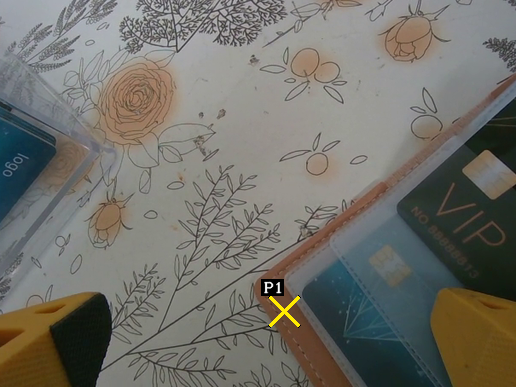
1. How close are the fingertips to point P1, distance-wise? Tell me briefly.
It's 2 cm.
